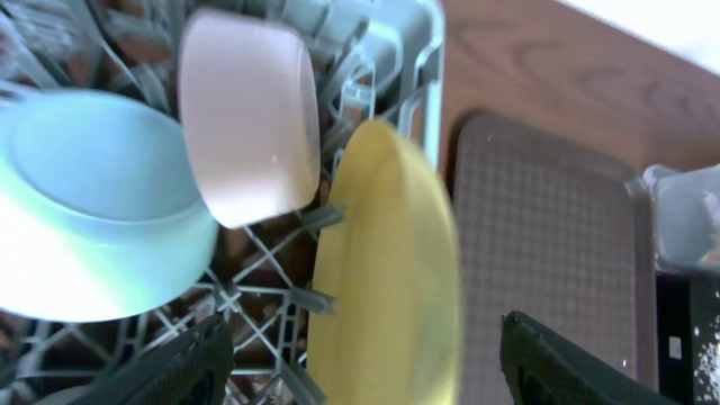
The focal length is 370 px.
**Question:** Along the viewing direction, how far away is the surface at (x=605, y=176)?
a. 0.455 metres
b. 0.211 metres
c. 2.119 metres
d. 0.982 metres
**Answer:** a.

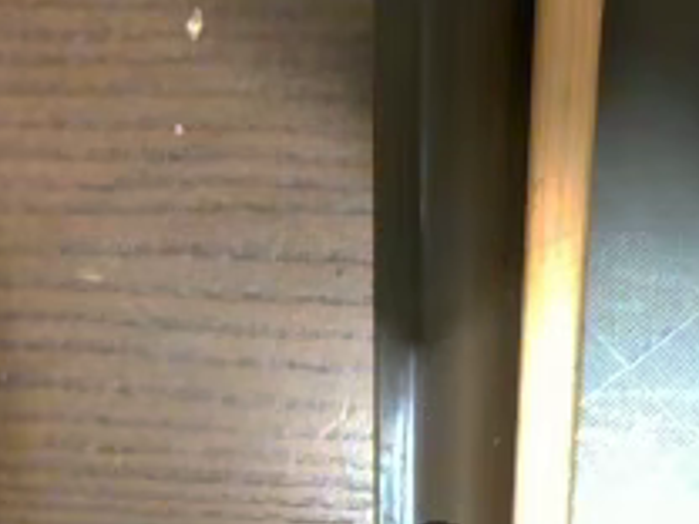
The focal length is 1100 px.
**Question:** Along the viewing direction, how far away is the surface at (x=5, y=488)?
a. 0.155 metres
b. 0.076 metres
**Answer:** a.

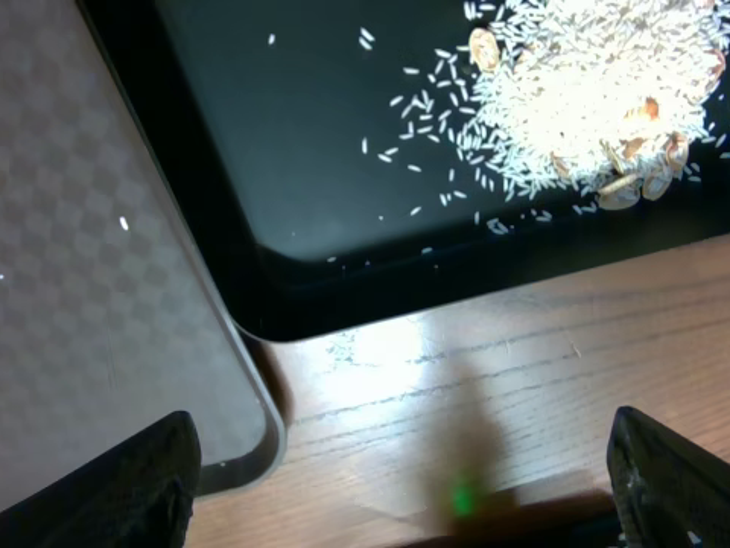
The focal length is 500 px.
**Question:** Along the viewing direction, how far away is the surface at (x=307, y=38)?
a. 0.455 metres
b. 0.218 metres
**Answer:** b.

